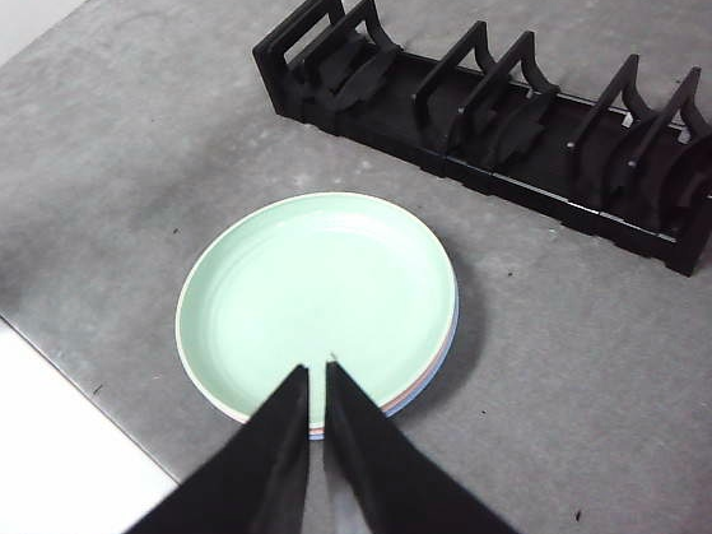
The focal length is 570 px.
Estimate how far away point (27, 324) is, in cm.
51.6
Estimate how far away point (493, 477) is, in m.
0.35
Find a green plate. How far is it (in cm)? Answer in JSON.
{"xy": [317, 303], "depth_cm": 44.2}
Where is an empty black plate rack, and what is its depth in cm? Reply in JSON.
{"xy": [497, 121], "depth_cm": 49.3}
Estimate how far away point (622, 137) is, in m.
0.44
